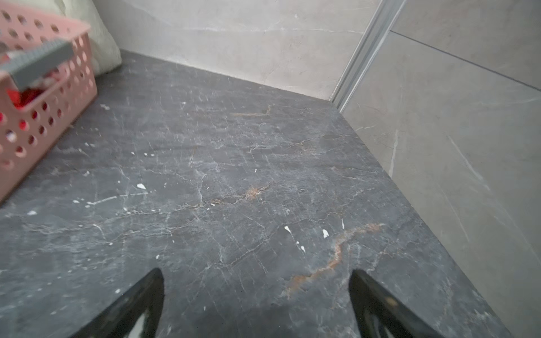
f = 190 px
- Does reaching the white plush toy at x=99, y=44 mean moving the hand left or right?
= left
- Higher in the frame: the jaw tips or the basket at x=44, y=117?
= The basket at x=44, y=117
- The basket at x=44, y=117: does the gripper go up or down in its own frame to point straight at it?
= up
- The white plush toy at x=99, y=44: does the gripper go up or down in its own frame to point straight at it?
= up
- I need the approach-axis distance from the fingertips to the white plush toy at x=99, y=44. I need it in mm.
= 251
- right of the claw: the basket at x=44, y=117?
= No
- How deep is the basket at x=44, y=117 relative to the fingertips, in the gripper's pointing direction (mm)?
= 115
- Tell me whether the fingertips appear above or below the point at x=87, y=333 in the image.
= Above
